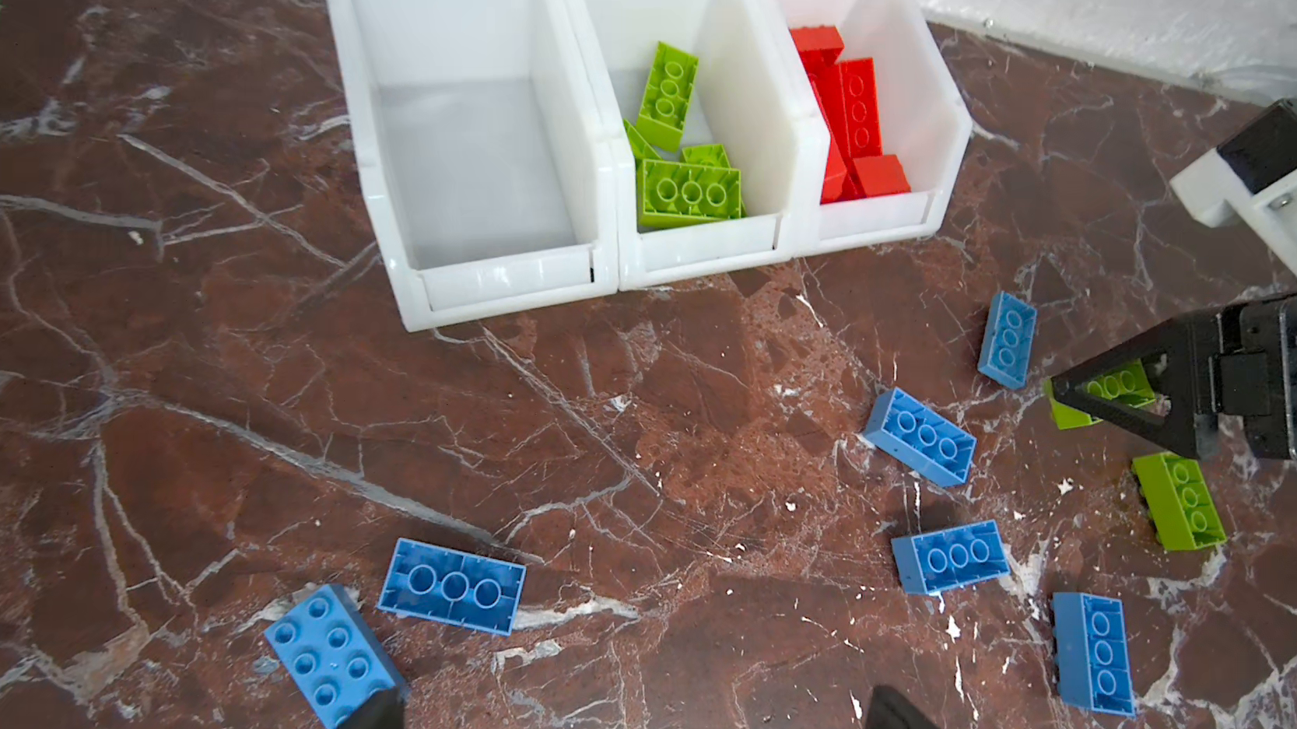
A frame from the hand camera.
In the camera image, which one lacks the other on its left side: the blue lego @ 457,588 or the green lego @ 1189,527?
The blue lego.
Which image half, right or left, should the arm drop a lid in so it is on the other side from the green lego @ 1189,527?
Left.
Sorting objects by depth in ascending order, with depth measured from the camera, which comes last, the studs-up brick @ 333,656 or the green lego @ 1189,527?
The green lego.
